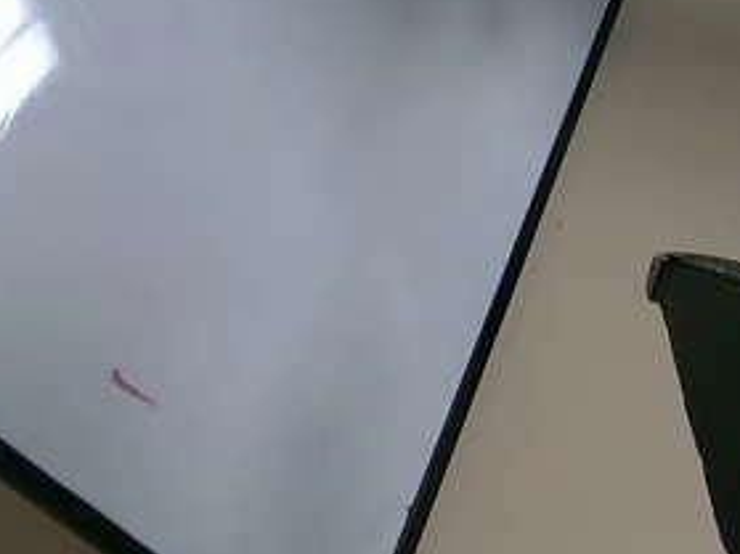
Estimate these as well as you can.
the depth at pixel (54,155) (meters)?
Around 0.201 meters.
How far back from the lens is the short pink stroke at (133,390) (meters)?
Around 0.198 meters.
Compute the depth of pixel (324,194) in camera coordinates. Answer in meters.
Around 0.242 meters.
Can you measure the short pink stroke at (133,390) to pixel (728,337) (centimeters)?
Around 12.8 centimeters.
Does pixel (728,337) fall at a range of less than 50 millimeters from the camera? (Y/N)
N.
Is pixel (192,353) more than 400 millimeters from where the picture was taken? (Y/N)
N.
